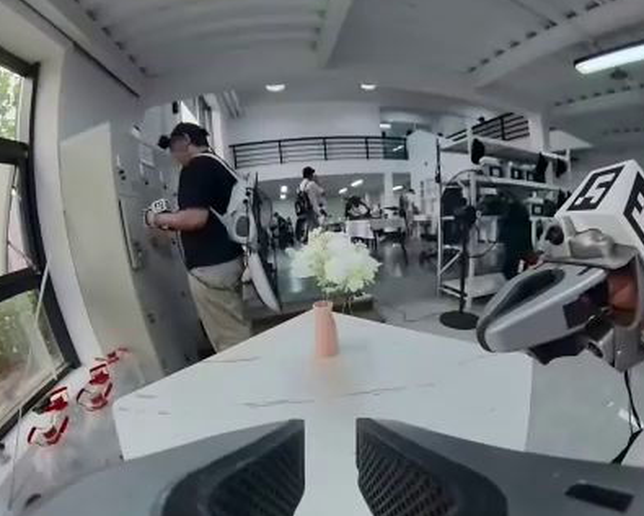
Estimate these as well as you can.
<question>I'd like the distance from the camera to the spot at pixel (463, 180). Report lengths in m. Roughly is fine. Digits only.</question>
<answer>2.5</answer>
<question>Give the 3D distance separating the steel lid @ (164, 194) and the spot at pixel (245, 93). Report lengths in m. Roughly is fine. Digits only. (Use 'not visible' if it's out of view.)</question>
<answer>not visible</answer>
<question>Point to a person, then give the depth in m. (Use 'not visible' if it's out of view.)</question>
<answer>(204, 237), 1.4 meters</answer>
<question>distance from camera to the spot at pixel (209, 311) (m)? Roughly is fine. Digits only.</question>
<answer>1.4</answer>
